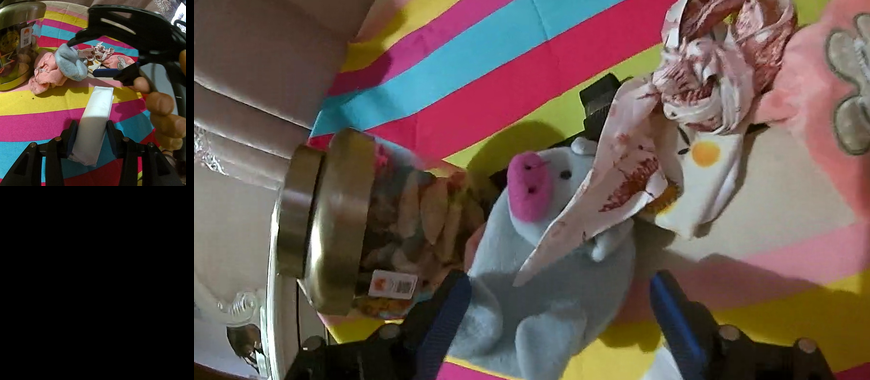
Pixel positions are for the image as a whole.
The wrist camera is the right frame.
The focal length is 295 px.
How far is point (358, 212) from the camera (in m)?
0.132
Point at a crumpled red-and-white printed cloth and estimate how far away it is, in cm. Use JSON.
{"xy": [710, 58], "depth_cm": 9.5}
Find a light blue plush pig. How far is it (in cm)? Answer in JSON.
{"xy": [552, 278], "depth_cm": 12.3}
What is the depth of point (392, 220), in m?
0.152
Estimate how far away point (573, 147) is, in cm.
14.5
